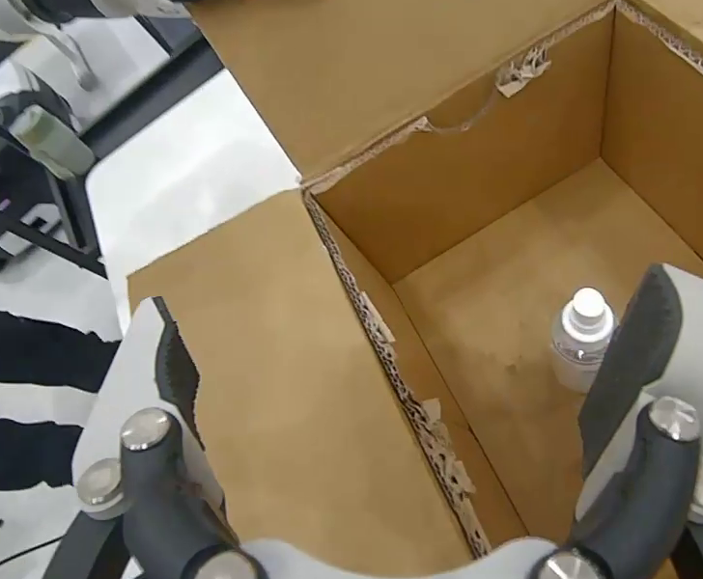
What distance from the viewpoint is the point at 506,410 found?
0.344 m

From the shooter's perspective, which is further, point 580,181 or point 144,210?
point 144,210

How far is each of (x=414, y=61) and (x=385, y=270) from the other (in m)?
0.180

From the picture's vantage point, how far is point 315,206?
304 millimetres

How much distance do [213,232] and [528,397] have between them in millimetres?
246

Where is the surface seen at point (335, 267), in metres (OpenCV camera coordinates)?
(-0.011, -0.009, 0.263)

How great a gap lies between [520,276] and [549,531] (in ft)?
0.597

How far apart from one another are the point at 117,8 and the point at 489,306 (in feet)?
1.050

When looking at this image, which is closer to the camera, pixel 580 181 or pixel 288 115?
pixel 288 115

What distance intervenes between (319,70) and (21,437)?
3.452ft

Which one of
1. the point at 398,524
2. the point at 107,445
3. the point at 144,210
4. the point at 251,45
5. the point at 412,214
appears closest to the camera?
the point at 107,445

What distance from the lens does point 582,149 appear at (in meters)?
0.365

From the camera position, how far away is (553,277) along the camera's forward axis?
0.363m

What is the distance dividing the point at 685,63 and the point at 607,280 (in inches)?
6.71

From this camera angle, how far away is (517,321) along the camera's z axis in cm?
36.3

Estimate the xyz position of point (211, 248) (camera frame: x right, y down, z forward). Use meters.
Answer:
(-0.085, -0.022, 0.293)

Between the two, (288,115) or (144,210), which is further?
(144,210)

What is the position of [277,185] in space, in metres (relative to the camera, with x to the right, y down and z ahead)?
(-0.086, -0.109, 0.528)

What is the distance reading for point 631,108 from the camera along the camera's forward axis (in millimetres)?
300

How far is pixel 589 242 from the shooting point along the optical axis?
1.184 ft

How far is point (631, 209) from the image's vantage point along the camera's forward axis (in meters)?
0.357

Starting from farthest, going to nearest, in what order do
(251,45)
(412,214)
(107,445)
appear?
1. (412,214)
2. (251,45)
3. (107,445)

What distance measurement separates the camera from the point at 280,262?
10.70 inches
